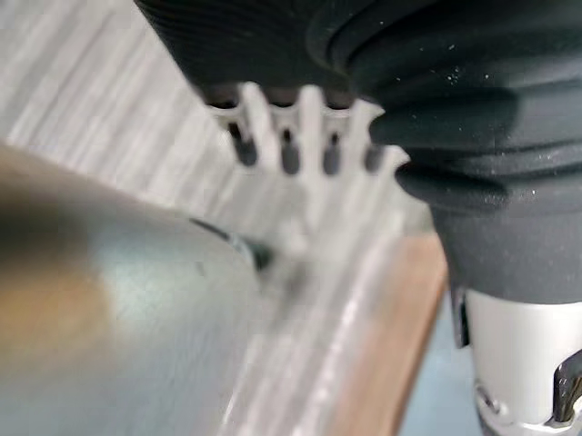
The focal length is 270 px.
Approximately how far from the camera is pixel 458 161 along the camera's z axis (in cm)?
6.7

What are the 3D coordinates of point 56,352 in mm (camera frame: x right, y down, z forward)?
(-67, 35, 75)

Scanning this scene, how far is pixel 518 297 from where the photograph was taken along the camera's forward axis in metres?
0.083

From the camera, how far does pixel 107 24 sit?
21.26 inches

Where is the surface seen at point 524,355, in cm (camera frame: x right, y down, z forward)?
(8.6, 4.9, 10.5)

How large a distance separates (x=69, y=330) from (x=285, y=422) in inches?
23.78

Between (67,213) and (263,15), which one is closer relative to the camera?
(263,15)

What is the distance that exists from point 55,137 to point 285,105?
1.995 feet

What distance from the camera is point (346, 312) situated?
59.3 cm

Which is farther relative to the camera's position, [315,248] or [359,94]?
[315,248]

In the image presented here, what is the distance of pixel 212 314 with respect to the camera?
12.8 cm

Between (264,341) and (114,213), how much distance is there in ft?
1.689

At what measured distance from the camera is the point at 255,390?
0.549 meters

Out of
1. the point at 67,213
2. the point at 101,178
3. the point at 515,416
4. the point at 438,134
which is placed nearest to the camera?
the point at 438,134

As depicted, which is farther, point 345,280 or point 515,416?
point 345,280

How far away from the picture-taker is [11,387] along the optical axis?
0.065 m

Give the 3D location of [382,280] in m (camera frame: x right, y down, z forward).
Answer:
(0.180, 0.117, 0.598)

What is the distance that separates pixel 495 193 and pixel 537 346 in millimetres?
72

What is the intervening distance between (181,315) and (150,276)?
2.1 centimetres

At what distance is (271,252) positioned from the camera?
1.864 ft

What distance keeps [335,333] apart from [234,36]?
592mm

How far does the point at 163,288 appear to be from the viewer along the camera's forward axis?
0.344 ft

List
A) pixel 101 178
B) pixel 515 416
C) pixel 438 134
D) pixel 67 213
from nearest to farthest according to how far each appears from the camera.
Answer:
pixel 438 134
pixel 67 213
pixel 515 416
pixel 101 178
